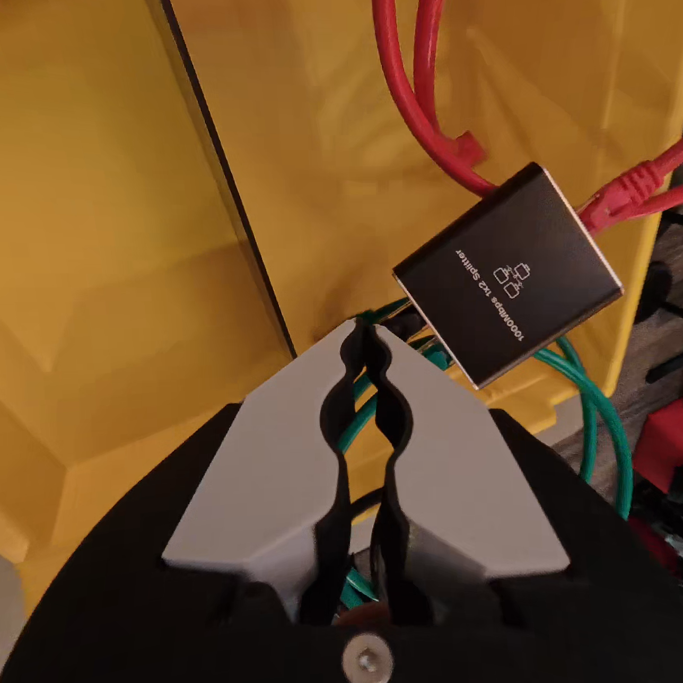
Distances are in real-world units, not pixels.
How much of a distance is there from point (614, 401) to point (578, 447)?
0.269 m

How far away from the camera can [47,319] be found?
20.0 centimetres

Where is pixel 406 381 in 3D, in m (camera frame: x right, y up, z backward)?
(0.016, -0.010, -0.103)

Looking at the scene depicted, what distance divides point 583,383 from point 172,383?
20.8cm

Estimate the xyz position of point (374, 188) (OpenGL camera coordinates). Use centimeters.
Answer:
(1.8, 7.7, -22.3)

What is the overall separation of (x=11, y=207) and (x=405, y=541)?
0.195 metres

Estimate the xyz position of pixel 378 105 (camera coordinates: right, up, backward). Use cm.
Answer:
(1.9, 10.8, -20.5)

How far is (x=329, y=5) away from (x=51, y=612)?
8.39 inches

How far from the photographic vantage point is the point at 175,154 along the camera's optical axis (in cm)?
18.7

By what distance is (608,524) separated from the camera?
0.066 meters

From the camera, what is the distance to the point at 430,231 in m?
0.246

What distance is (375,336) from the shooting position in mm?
123

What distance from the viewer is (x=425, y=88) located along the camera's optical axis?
133mm

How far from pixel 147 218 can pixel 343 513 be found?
0.169 metres

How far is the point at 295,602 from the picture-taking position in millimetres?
78

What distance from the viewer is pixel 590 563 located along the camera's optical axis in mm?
60

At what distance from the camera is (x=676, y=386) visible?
1986mm
